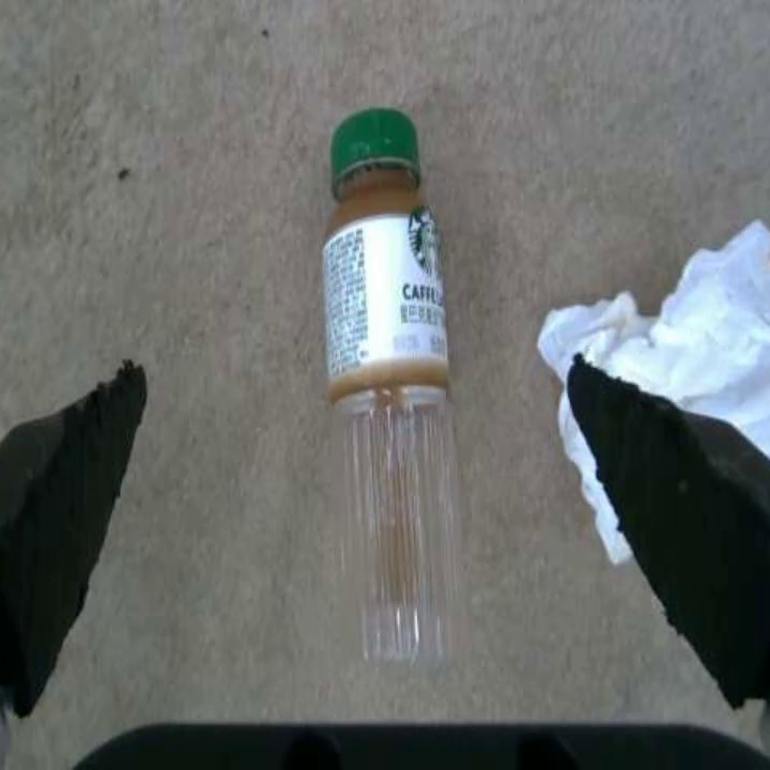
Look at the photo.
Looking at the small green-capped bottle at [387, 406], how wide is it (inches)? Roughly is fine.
The small green-capped bottle at [387, 406]: about 2 inches.
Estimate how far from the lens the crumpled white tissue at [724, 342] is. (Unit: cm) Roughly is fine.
That's 21 centimetres.
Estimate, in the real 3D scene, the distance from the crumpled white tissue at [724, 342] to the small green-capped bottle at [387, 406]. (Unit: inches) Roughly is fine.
They're about 5 inches apart.
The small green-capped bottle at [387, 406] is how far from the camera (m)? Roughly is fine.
Roughly 0.21 metres from the viewpoint.
